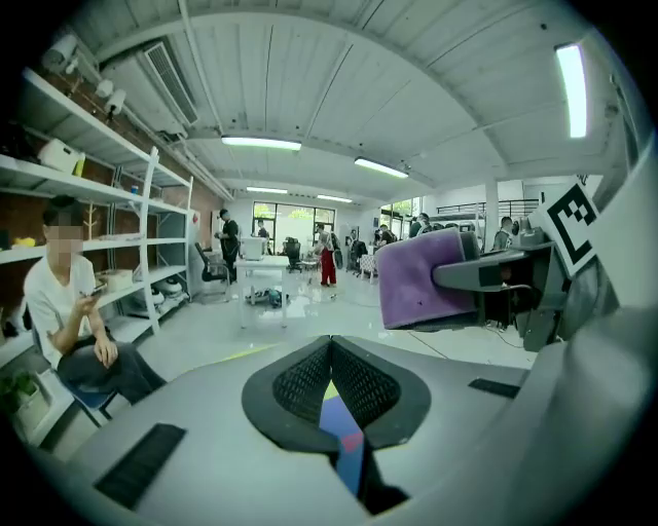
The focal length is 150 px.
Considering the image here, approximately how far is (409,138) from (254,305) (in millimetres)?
4039

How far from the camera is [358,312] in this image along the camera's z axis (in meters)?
2.551

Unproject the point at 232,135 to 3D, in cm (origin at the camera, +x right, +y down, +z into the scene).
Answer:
(-145.1, -189.2, 173.7)

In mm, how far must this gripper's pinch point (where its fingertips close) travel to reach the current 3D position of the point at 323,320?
2290

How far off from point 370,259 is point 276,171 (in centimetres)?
375.3

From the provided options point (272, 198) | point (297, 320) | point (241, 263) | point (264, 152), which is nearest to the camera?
point (241, 263)

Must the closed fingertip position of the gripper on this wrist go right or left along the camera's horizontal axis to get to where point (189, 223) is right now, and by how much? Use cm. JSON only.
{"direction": "left", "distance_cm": 238.1}

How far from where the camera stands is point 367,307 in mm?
2773

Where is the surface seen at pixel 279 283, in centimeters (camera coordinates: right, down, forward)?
(-64.0, 30.6, 193.4)

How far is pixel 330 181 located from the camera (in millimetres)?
4465

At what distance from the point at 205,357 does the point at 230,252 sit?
2554mm

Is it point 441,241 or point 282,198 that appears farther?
point 282,198

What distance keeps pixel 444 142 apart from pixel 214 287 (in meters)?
5.525

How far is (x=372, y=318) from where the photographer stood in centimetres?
233.9

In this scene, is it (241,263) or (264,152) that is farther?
(264,152)

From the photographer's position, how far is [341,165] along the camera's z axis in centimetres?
348.3

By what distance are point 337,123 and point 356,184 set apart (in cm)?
260.3

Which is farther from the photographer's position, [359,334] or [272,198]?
[272,198]

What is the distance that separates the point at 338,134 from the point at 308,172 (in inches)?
67.84

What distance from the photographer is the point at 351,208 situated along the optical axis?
231.30 inches

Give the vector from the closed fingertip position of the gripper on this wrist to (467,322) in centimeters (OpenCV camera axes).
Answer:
(15.4, 2.0, 2.8)

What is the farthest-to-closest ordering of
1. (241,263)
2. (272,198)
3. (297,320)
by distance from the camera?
(272,198), (297,320), (241,263)

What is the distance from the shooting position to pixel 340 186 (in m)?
4.813

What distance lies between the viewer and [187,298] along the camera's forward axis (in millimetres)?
2061

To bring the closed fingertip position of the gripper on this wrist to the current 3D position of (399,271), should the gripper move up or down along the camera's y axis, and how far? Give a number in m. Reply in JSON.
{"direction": "up", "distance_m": 0.038}

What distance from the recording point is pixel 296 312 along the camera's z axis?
2.403 m

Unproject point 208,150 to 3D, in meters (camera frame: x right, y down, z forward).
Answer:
(-2.639, -2.398, 2.447)
